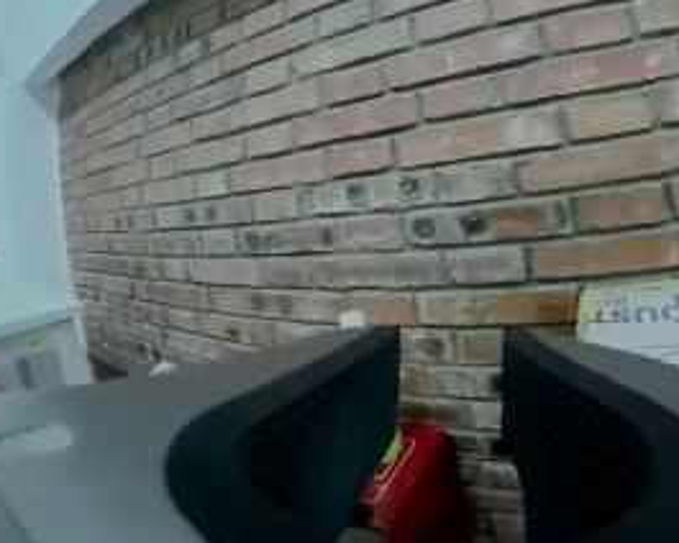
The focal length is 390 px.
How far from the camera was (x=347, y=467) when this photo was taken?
4.12 inches

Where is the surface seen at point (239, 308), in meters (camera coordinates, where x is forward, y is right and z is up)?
(0.823, -0.198, -0.076)

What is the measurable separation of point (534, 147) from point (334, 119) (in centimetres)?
31.7

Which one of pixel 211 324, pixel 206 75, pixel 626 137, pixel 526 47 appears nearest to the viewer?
pixel 626 137

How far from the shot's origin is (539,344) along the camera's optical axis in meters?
0.095

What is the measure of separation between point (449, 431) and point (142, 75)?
1034 millimetres

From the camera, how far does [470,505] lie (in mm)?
638

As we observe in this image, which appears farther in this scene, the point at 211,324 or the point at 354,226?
the point at 211,324

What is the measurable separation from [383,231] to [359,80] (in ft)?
0.771

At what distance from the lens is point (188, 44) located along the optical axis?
77.4cm

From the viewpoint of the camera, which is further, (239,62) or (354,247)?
(239,62)

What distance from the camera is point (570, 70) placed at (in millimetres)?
368

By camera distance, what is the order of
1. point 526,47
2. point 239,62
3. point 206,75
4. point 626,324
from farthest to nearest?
point 206,75
point 239,62
point 526,47
point 626,324

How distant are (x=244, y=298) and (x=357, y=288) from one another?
271 millimetres

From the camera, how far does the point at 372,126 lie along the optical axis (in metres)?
0.550

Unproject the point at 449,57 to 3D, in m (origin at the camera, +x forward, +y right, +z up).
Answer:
(0.454, 0.140, 0.287)

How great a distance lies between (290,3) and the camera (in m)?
0.590

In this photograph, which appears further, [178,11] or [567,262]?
[178,11]

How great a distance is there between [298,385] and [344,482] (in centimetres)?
3.5

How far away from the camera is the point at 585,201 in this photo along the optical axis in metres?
0.404

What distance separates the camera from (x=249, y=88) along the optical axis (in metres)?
0.684

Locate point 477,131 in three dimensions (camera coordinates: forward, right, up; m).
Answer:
(0.460, 0.177, 0.179)

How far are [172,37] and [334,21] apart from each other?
0.484 m
